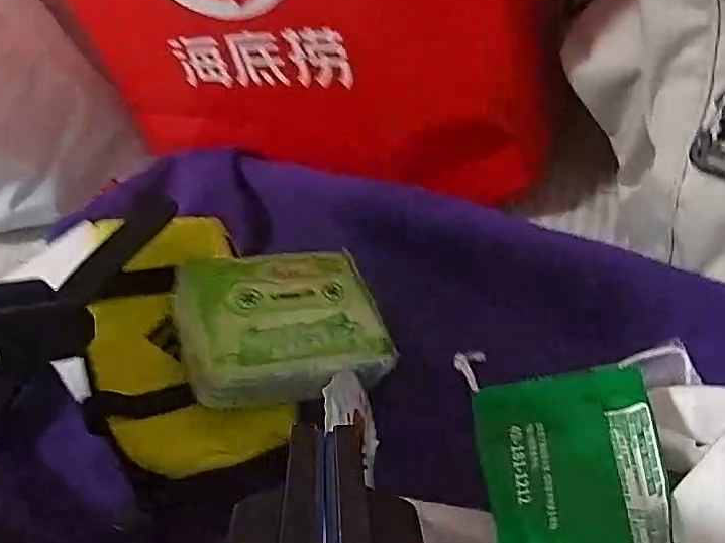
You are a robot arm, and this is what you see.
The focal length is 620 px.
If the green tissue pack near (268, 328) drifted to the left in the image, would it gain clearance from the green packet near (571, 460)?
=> yes
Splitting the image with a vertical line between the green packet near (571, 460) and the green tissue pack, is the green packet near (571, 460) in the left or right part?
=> right
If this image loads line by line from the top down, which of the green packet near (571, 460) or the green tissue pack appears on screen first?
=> the green tissue pack
